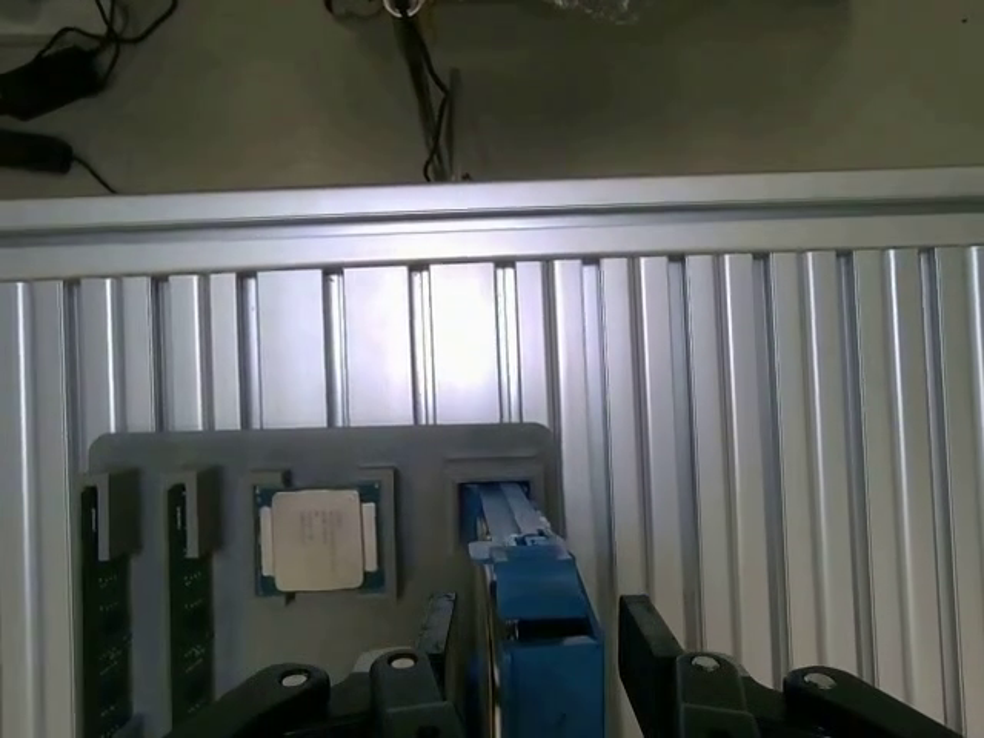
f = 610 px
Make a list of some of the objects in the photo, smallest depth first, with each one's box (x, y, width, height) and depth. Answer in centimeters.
1. blue connector: [461, 483, 145, 255]; 11.5 cm
2. gray plastic tray: [89, 424, 474, 312]; 26.5 cm
3. black power adapter: [0, 46, 103, 74]; 110.2 cm

